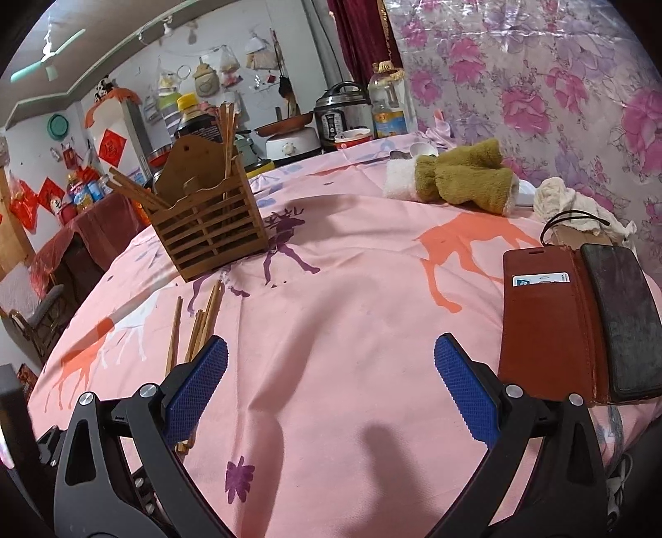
In the real scene, pixel (427, 381) and the loose sticks at (198, 326) are separated by 9.2 inches, point to point.
In the real scene, pixel (279, 349) and pixel (181, 171) are separated by 11.7 inches, point to point.
In the real scene, pixel (356, 155) and pixel (495, 322) are separated by 23.4 inches, point to point.
In the real scene, pixel (208, 66) and pixel (343, 405) are separated by 110.9 inches, point to point.
From the lens, the loose sticks at (198, 326) is about 9.8 inches away.
